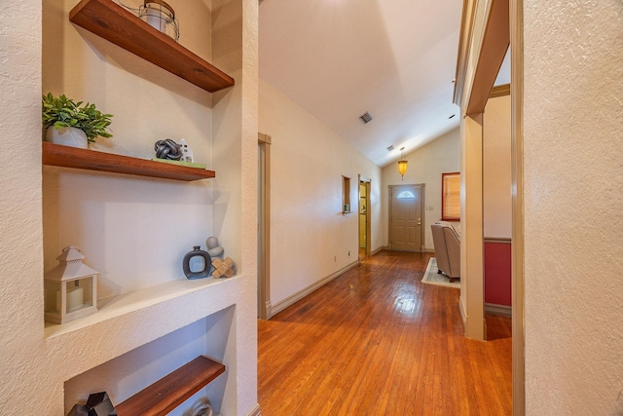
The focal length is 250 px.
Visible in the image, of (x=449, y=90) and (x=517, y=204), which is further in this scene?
(x=449, y=90)

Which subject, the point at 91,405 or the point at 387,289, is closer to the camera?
the point at 91,405

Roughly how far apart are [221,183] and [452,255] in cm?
426

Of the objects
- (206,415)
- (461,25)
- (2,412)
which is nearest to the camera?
(2,412)

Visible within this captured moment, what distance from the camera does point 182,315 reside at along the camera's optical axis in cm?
111

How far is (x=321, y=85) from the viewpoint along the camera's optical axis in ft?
10.4

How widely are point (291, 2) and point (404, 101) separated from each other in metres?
2.86

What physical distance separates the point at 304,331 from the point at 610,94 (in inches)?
108

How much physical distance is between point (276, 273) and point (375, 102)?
2971 millimetres

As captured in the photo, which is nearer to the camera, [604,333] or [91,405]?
[604,333]

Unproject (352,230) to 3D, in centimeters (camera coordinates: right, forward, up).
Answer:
(90, 554, -49)

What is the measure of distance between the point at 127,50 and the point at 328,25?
1.88 meters

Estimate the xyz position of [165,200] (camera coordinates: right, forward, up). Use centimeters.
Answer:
(-74, 129, 4)

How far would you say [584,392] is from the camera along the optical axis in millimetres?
447

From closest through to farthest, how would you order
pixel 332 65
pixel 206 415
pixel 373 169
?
pixel 206 415
pixel 332 65
pixel 373 169

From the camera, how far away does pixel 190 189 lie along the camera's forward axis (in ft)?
4.55

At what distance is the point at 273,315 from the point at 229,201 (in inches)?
80.8

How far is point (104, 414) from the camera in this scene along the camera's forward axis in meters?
0.91

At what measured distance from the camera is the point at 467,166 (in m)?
2.54

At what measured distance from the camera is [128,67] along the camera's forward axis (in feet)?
3.76

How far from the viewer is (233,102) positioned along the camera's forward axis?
1.41 metres

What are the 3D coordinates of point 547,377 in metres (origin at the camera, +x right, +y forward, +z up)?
(0.57, 0.61, -0.41)

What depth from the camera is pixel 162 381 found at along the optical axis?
121 centimetres
